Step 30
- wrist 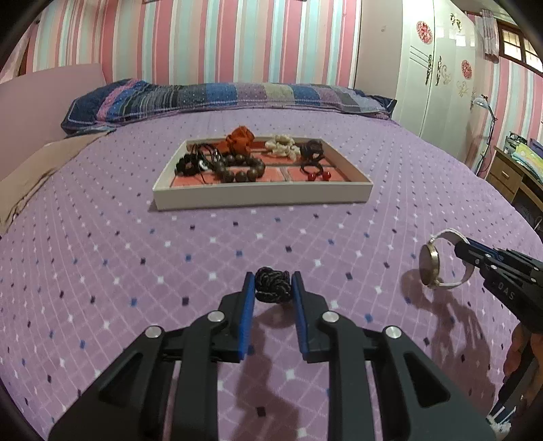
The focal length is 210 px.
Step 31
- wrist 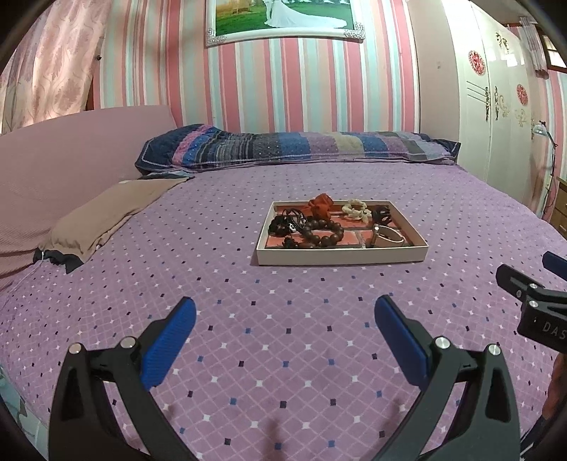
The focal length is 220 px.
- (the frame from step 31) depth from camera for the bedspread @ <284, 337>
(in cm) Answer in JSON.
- {"estimate_cm": 26.0}
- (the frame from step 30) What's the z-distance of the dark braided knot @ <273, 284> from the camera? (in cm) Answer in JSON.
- {"estimate_cm": 11.6}
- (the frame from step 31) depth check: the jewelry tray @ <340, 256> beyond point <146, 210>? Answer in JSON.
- {"estimate": false}
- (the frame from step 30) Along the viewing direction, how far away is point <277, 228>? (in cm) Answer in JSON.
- {"estimate_cm": 25.5}
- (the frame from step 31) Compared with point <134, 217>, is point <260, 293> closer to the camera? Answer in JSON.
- {"estimate": true}
